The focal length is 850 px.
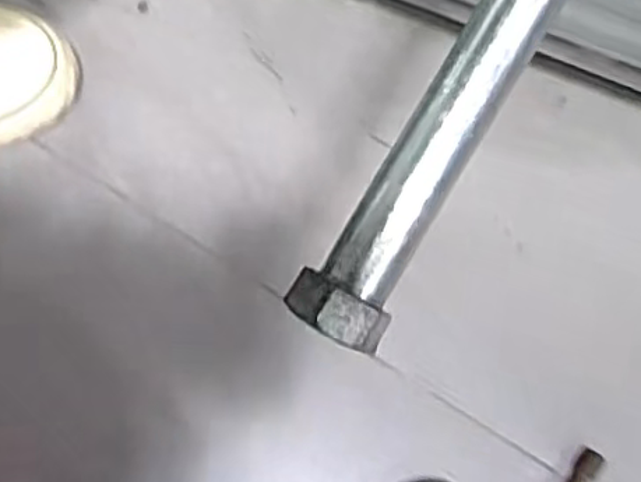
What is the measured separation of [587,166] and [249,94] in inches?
8.97

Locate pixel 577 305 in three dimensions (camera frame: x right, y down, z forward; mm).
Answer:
(162, 40, 528)

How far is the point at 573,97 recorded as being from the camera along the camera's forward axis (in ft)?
1.88

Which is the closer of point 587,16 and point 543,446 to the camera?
point 587,16

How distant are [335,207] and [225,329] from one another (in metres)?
0.10

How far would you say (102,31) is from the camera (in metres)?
0.58

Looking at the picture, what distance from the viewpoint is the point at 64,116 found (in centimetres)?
56.3

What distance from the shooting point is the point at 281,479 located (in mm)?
499

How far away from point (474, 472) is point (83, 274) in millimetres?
272

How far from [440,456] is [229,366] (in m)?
0.14

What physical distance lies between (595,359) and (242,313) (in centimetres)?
22.2

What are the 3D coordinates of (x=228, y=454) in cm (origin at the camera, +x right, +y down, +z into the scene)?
(-5.6, 13.0, 51.4)

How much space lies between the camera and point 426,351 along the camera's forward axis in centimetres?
52.3

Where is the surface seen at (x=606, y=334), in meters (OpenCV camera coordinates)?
(0.180, 0.059, 0.522)

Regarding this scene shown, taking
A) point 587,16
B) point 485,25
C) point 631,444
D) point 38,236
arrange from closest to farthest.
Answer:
point 485,25, point 587,16, point 631,444, point 38,236

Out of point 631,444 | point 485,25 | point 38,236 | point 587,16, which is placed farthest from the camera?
point 38,236

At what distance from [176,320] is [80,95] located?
16.1cm

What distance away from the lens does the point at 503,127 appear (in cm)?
56.8

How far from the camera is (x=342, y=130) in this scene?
0.56 m

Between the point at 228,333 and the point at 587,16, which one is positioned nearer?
the point at 587,16

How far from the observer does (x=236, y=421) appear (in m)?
0.52

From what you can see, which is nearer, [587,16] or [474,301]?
[587,16]

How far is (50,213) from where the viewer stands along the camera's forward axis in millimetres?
546
